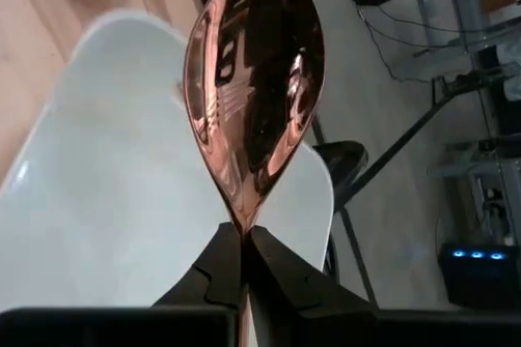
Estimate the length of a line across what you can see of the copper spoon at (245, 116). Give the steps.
Physical span ≈ 3.6 cm
Edge pixels: (188, 116), (312, 116)
Apparent span = 312 - 188 = 124 px
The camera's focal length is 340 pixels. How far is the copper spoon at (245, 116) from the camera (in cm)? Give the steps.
Depth = focal length * physical span / apparent span = 340 * 3.6 / 124 = 9.9 cm
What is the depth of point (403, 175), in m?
2.53
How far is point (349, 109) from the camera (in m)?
2.09
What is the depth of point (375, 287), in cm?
211.2
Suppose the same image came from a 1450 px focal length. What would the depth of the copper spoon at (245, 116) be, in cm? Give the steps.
Depth = focal length * physical span / apparent span = 1450 * 3.6 / 124 = 42.1 cm
